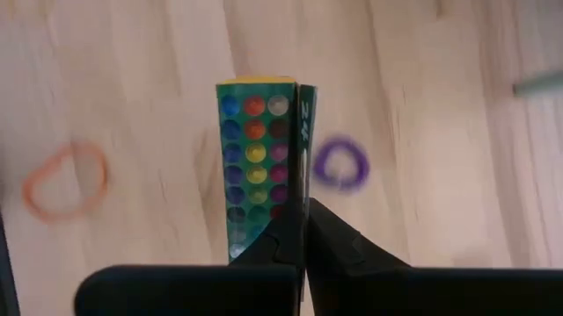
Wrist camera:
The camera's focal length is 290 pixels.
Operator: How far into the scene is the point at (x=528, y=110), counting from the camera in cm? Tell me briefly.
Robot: It's roughly 30.2 centimetres from the lens.
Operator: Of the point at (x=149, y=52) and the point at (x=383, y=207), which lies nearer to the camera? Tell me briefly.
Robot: That would be the point at (x=149, y=52).
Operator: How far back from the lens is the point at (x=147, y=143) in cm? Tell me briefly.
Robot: 23.6 centimetres.
